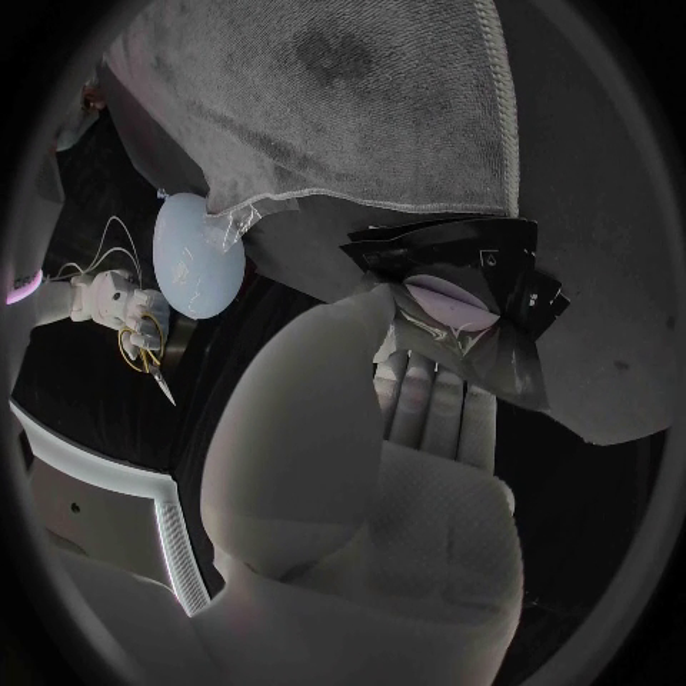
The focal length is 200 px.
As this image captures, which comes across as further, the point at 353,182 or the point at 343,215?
the point at 343,215

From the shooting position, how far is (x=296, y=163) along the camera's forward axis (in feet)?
0.396

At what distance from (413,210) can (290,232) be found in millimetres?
193

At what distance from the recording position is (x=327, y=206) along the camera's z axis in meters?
0.162

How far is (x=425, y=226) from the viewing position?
11.1 cm

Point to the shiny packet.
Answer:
[479, 293]

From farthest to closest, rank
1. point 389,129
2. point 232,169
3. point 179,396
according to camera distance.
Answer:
1. point 179,396
2. point 232,169
3. point 389,129

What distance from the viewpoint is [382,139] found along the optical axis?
7.9 centimetres

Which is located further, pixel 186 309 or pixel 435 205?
pixel 186 309

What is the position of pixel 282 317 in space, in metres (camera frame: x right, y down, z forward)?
(-0.334, -0.109, 0.982)

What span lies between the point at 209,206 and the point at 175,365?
142.5 centimetres

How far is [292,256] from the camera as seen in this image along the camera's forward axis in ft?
1.061

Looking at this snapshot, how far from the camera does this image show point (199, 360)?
48.24 inches

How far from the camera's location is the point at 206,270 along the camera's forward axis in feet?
0.884

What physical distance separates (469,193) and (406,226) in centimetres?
5.3

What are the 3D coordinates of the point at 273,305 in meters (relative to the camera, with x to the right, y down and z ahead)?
(-0.411, -0.177, 1.049)

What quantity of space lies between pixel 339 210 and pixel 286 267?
27.1cm

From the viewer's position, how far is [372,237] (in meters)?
0.151
